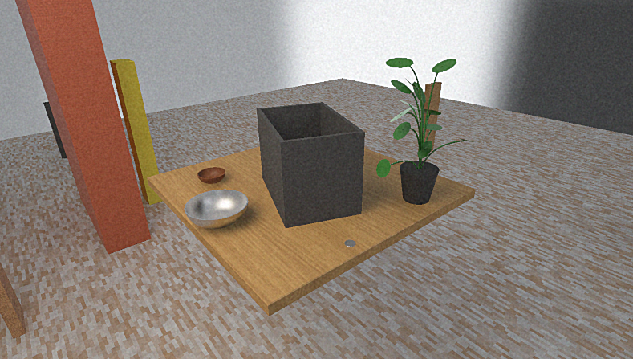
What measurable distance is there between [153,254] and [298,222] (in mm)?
1663

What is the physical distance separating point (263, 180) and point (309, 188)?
12.01 inches

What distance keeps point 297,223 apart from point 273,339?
983 mm

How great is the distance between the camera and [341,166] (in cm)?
87.4

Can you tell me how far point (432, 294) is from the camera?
1.900 meters

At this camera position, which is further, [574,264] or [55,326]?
[574,264]

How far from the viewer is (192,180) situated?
114.7cm

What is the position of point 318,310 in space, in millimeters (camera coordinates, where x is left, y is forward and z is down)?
(-12, 1812, 639)

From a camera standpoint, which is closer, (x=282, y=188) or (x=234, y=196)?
(x=282, y=188)

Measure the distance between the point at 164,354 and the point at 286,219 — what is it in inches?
44.53

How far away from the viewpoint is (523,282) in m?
1.972

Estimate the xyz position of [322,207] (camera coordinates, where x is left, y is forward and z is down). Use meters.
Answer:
(-0.016, 0.905, 0.069)

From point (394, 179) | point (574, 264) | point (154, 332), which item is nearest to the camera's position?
point (394, 179)

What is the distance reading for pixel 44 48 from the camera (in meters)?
1.723

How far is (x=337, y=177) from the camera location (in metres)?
0.883

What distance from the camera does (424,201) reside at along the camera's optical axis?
98.6cm

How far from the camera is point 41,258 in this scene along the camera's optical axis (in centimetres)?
221.4
